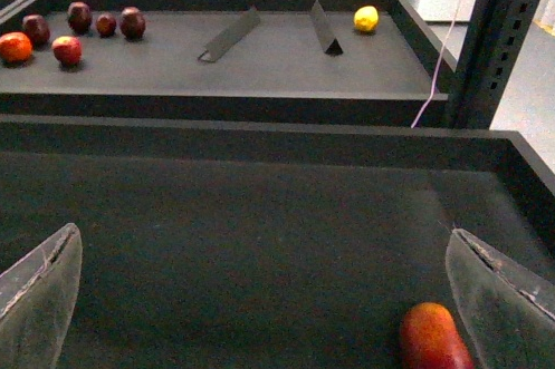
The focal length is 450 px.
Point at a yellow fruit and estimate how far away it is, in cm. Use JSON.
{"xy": [365, 19], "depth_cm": 130.8}
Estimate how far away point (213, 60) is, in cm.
117.3
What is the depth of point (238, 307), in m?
0.559
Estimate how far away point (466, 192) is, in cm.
73.0
